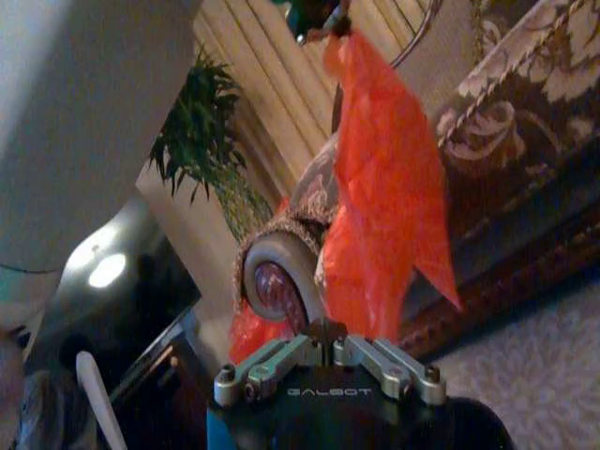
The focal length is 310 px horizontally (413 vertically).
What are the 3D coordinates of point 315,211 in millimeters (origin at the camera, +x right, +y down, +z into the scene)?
(39, -48, 997)

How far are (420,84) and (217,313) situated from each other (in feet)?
6.362

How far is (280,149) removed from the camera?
2647 millimetres

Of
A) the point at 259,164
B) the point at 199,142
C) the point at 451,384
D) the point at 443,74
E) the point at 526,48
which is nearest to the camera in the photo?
the point at 526,48

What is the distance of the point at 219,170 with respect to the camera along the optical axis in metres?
2.089

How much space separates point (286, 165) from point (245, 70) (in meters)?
0.684

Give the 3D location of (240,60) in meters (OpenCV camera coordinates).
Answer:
(-0.530, -1.073, 2.548)

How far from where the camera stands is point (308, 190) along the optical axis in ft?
3.396

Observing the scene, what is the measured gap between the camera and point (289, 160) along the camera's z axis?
265.0cm

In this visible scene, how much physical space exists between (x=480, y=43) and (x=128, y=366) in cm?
236.6

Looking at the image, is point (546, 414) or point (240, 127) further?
point (240, 127)

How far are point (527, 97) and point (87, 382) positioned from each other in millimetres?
1993

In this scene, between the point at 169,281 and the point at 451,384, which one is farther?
the point at 169,281

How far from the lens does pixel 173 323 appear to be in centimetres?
219.4

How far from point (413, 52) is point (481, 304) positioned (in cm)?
107.2

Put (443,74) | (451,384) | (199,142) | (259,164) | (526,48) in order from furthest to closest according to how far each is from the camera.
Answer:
(259,164), (199,142), (443,74), (451,384), (526,48)

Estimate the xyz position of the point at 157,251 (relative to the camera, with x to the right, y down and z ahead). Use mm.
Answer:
(-1072, 115, 2233)

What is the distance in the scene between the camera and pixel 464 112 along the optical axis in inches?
25.49

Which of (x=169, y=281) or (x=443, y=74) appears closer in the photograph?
(x=443, y=74)

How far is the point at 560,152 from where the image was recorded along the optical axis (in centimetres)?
56.3

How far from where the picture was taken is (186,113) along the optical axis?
1962 mm

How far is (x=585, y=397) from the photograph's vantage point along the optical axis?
558mm

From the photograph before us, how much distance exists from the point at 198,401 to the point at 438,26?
226.3 cm
